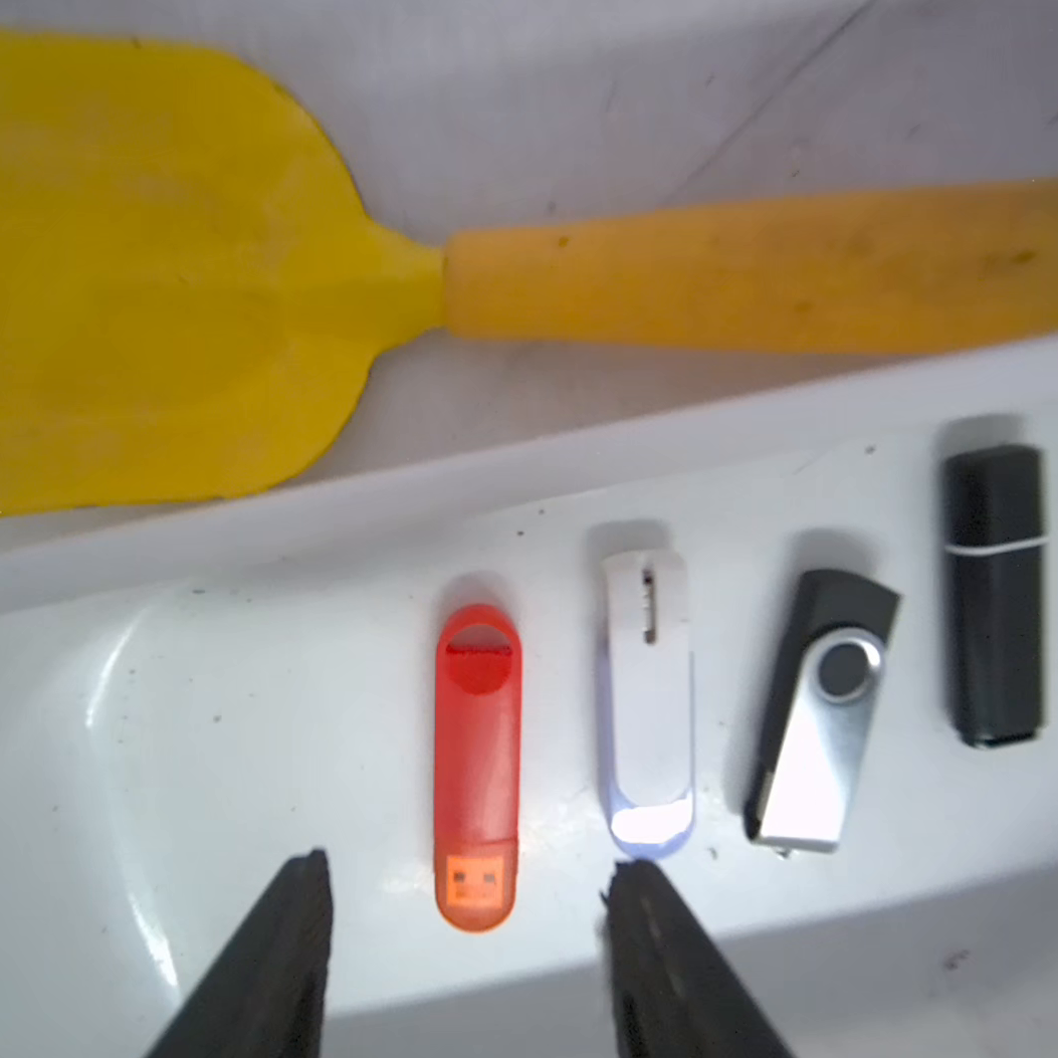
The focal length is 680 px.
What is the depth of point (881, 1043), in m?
0.161
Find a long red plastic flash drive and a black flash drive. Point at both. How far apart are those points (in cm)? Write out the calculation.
Long red plastic flash drive: at (477, 658), depth ≈ 13.3 cm
Black flash drive: at (993, 482), depth ≈ 12.9 cm
Difference in the image plane ≈ 10.3 cm
Depth difference = 13.3 − 12.9 = 0.4 cm
Straight-line distance = √(difference in the image plane² + depth difference²) = √(10.3² + 0.4²) = 10.3 cm
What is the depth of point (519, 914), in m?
0.151
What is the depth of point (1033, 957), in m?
0.158
